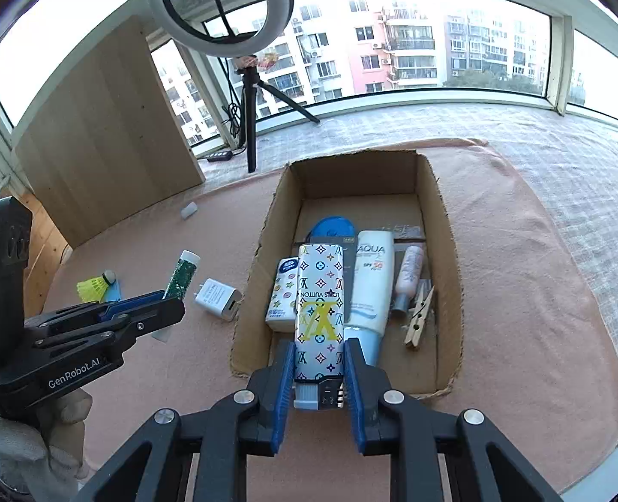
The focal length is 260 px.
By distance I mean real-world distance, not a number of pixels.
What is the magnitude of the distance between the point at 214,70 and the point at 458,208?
508 mm

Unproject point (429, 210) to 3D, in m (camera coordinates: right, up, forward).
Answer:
(0.129, 0.046, 0.263)

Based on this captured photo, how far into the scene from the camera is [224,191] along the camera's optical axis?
0.44 meters

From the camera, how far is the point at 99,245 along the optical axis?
51.5cm

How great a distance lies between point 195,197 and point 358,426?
1.585ft

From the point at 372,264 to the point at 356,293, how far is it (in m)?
0.03

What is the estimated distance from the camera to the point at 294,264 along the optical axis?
0.854 ft

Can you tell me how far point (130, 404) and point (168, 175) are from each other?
1.408 feet

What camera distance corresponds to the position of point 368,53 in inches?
34.35

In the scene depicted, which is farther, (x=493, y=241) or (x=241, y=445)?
(x=493, y=241)

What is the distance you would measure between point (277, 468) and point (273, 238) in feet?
0.74

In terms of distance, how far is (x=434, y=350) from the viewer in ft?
0.64

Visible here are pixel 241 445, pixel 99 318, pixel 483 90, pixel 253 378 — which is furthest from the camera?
pixel 483 90

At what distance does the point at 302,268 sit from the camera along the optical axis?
126 millimetres

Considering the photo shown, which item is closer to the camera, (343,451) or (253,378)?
(253,378)

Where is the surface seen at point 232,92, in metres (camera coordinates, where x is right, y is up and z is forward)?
(-0.161, 0.339, 0.472)

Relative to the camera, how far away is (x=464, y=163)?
34.0cm

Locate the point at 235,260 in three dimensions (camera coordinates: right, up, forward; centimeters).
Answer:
(-9.4, -1.2, 33.3)

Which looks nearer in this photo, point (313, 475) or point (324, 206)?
point (313, 475)

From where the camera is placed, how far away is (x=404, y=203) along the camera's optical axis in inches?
12.20

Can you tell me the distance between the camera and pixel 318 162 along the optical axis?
1.036 ft

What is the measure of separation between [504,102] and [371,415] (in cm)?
74.5

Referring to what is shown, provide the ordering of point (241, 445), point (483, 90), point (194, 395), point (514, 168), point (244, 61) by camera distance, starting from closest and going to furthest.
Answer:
1. point (241, 445)
2. point (194, 395)
3. point (514, 168)
4. point (244, 61)
5. point (483, 90)
